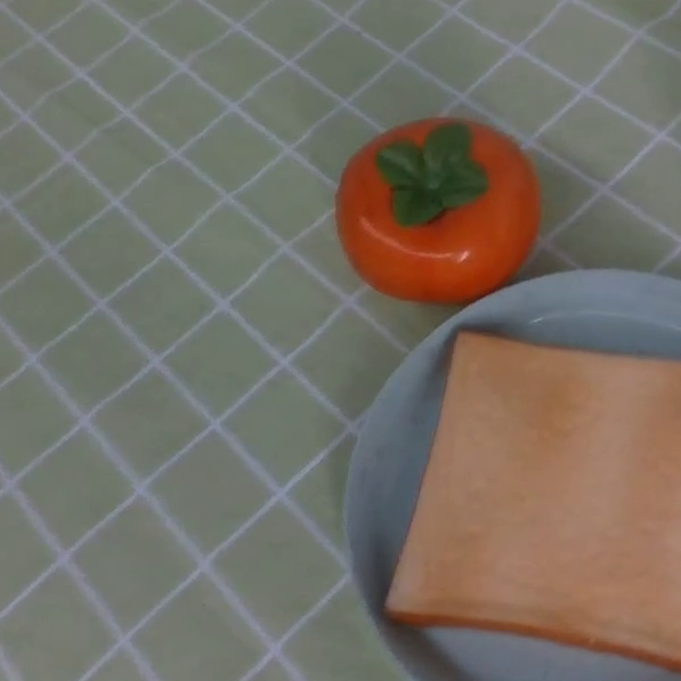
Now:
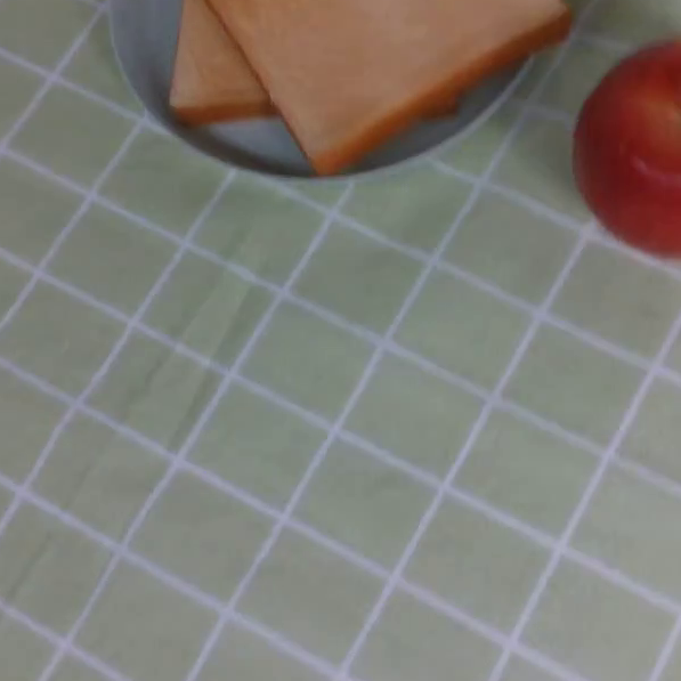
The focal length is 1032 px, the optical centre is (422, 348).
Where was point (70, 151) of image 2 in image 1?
[281, 584]
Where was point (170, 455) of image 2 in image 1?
out of view
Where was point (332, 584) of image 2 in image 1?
out of view
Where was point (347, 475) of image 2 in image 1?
out of view
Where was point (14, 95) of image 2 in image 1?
[243, 504]
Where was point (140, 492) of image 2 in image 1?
out of view
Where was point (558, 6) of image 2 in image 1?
out of view
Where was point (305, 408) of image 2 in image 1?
out of view
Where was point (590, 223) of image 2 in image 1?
out of view
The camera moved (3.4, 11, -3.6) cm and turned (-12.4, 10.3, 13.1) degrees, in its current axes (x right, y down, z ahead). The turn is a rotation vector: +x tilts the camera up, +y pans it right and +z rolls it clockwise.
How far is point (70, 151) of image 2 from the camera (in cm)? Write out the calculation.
Same point in image 1: (281, 584)
Lens distortion: small
Corrected for the turn = (281, 584) rotated by (12.4, -10.3, -13.1) degrees = (126, 410)
Shift in y = 410 - 151 = 259 px
Pixels from centre = 410 - 348 = 62 px
Depth = (focal length × move down - pixels from centre × move ahead) / shift = (1032 × 11 - 62 × (-3.6)) / 259 = (11352 - (-223.2)) / 259 = 11575.2 / 259 = 44.7 cm
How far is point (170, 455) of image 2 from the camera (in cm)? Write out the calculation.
Same point in image 1: out of view, so can't triangulate
Depth by eye ≈ 40.3 cm
